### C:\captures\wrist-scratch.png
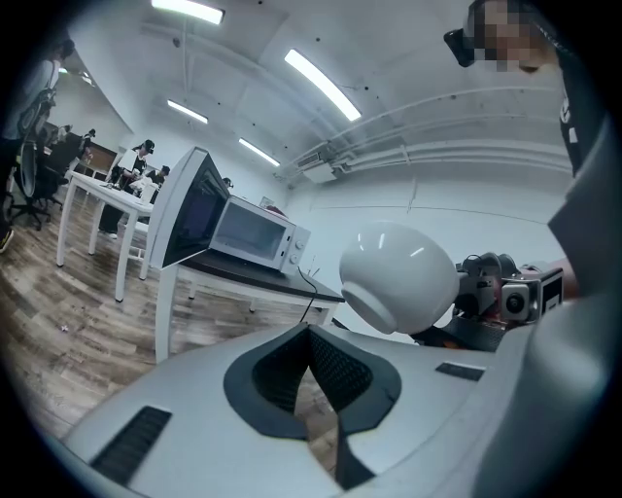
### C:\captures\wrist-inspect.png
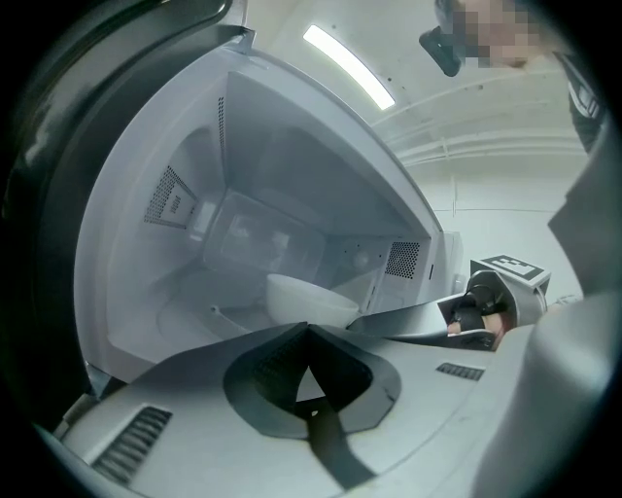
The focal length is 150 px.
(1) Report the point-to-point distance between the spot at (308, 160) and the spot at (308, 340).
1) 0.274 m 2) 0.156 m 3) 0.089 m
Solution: 2
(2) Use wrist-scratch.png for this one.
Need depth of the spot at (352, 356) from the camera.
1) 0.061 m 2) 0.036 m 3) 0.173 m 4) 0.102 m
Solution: 1
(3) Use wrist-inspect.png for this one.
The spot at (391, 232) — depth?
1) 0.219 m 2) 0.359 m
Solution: 1
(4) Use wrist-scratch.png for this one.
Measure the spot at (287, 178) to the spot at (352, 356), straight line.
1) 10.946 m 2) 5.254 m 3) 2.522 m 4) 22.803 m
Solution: 2
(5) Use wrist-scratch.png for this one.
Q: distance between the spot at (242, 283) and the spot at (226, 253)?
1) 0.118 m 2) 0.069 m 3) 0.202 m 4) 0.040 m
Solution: 3
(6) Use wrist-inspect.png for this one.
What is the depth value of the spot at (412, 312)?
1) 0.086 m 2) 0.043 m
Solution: 1
